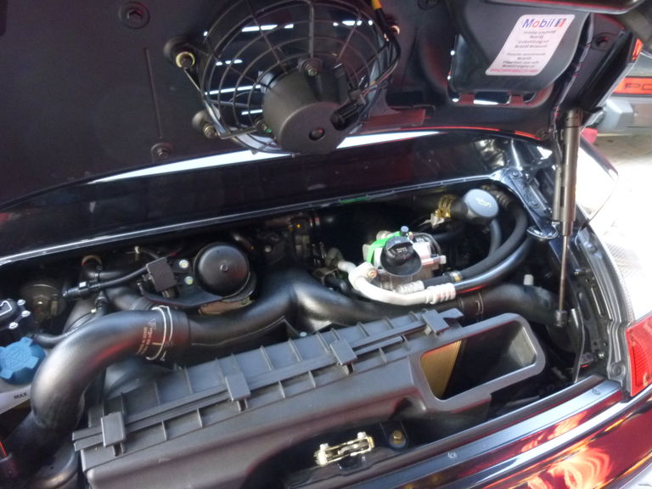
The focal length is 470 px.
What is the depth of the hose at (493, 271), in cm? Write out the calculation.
Opposite edges: (456, 289), (533, 242)
Real size ≈ 18.7 cm
Size in pixels = √((533 − 456)² + (289 − 242)²) = 90 px
Distance from the camera = focal length × real size / size in pixels = 470 × 18.7 / 90 = 97.7 cm
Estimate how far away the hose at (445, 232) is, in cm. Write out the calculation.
Opposite edges: (434, 239), (464, 224)
Real size ≈ 7.5 cm
Size in pixels = √((464 − 434)² + (239 − 224)²) = 34 px
Distance from the camera = focal length × real size / size in pixels = 470 × 7.5 / 34 = 103.7 cm
